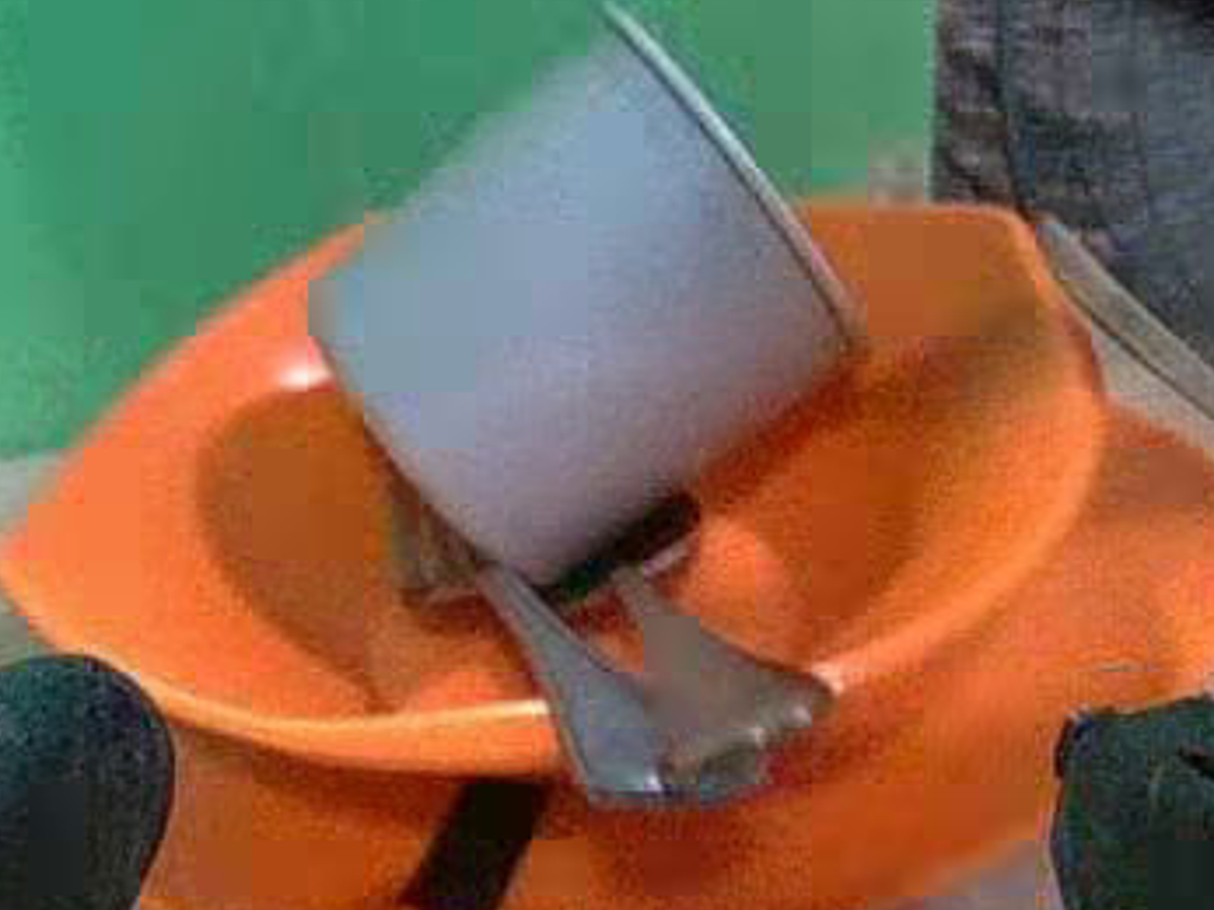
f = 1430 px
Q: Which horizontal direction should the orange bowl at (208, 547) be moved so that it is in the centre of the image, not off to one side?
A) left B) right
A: B
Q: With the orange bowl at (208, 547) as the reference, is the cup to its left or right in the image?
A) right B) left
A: A
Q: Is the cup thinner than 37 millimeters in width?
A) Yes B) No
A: B
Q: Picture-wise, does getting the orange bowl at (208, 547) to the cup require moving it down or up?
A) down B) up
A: B
